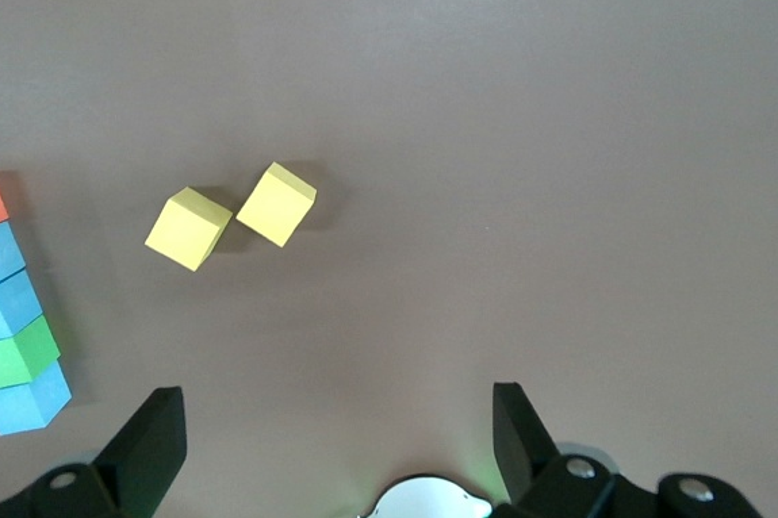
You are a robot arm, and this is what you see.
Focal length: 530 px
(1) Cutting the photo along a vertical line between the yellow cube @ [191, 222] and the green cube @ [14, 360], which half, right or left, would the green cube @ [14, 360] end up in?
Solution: left
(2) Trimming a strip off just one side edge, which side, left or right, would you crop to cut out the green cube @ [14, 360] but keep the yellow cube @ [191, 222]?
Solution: left
